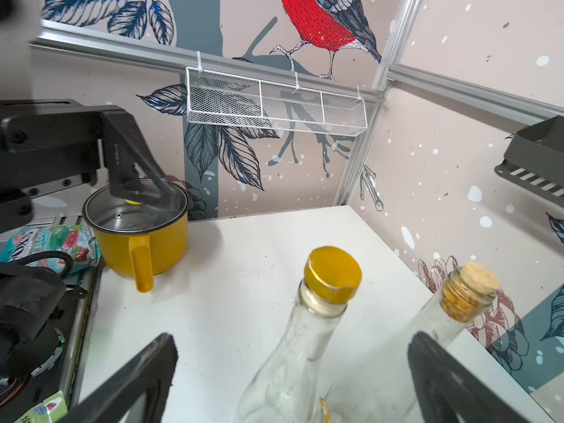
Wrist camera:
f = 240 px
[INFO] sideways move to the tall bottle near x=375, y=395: right: 3 inches
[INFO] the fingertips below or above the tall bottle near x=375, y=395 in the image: above
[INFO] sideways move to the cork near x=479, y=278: right: 5 inches
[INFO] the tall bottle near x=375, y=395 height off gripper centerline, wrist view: down: 6 inches
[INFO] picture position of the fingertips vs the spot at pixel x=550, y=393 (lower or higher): higher
